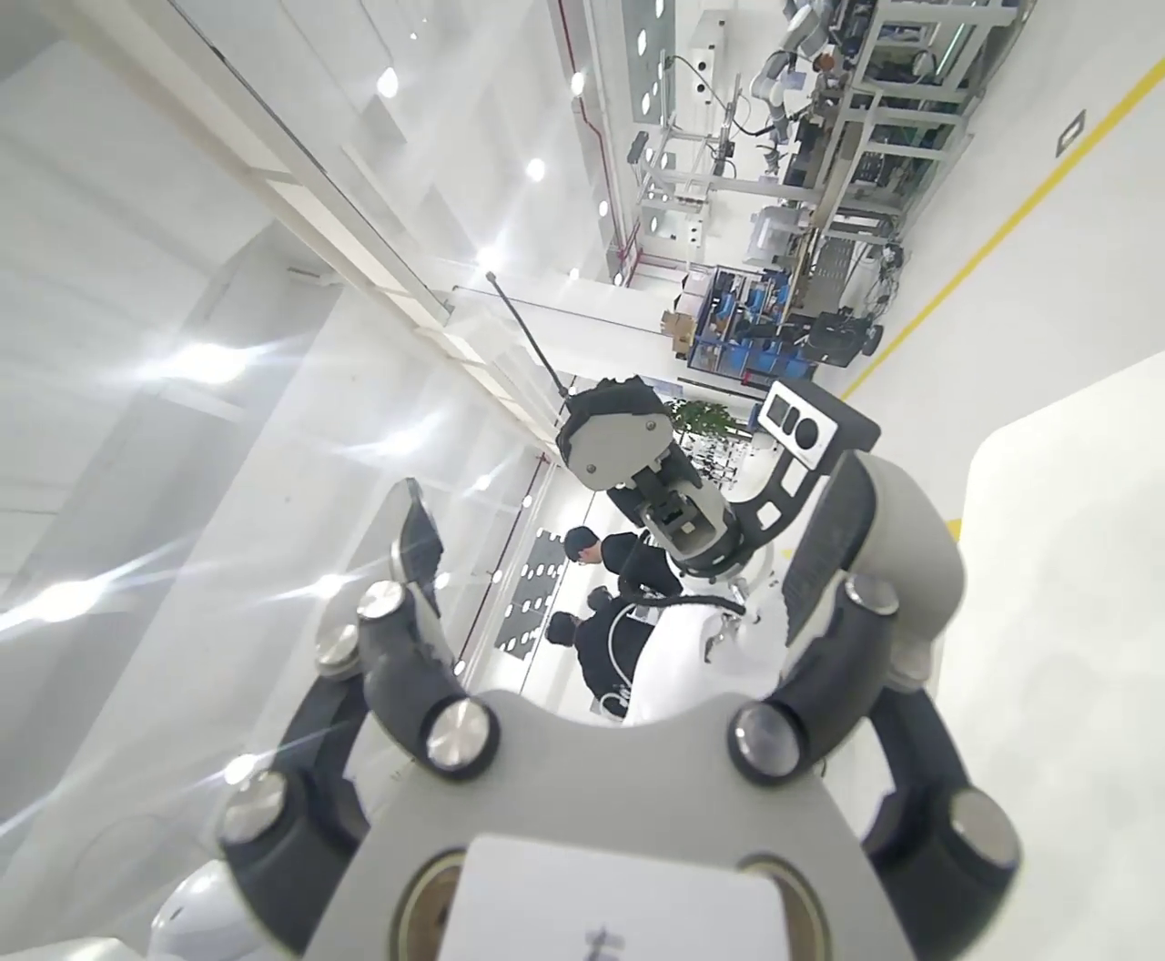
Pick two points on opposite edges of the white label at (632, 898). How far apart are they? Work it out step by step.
Actual size ~ 3.6 cm
Edges: (455, 898), (780, 898)
Size in the image = 780 - 455 = 325 px
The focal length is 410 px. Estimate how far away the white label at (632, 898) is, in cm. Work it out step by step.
Depth = focal length * actual size / size in the image = 410 * 3.6 / 325 = 4.5 cm
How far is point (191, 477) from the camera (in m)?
4.112
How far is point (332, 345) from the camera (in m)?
4.893
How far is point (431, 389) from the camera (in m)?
6.054
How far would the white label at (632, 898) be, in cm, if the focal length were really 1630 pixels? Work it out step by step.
Depth = focal length * actual size / size in the image = 1630 * 3.6 / 325 = 18.1 cm
